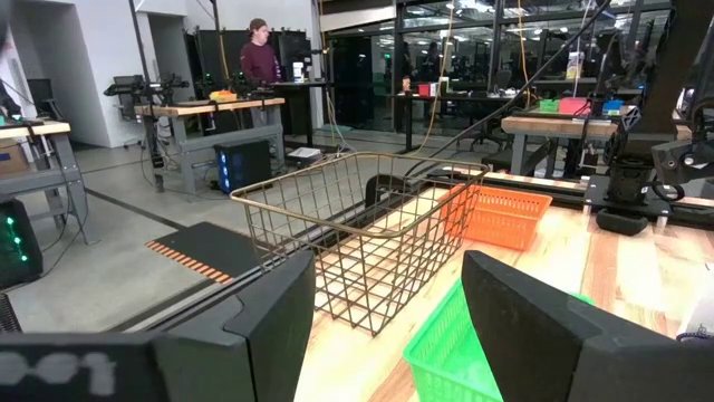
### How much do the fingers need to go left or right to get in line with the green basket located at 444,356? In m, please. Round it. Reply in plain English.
0.06 m to the right to line up with the green basket located at 444,356.

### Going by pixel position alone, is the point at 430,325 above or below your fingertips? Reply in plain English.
In the frame, the point at 430,325 is below the fingertips.

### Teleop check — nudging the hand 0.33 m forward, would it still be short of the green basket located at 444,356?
no

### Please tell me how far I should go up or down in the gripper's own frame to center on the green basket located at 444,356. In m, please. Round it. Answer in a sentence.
The TCP, moving up or down in the end effector's frame to center on the green basket located at 444,356, needs to go 0.18 m down.

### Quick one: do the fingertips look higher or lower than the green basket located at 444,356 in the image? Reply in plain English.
In the image, the fingertips appear higher than the green basket located at 444,356.

